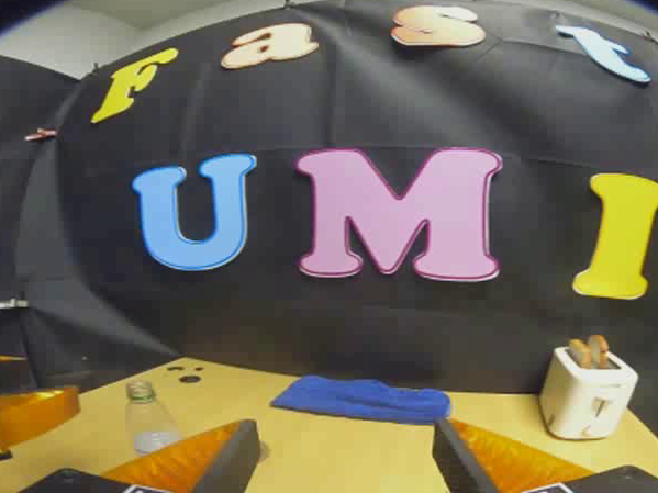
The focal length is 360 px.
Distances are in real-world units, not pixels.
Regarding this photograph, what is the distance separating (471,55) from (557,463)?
0.785 metres

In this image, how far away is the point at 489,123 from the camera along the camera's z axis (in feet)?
1.969

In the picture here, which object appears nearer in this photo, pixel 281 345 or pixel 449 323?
pixel 449 323

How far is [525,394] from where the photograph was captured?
0.621 metres

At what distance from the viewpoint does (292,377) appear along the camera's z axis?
2.635 ft

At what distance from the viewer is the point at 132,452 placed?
0.466 meters

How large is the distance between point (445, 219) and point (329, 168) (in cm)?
26.1

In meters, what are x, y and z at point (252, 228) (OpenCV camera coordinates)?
(-0.174, -0.048, 0.783)

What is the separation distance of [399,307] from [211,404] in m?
0.480

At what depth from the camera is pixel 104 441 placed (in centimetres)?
48.4

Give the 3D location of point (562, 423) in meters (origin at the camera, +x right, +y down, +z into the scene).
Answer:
(0.408, 0.330, 0.434)

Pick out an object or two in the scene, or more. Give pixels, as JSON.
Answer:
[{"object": "bottle", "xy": [146, 422]}]

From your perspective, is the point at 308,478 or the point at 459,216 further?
the point at 459,216

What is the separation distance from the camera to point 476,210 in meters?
0.615

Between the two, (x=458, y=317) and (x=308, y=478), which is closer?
(x=308, y=478)

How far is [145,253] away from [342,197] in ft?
1.905

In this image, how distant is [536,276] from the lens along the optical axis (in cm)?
58.5

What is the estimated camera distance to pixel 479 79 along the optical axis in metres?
0.597
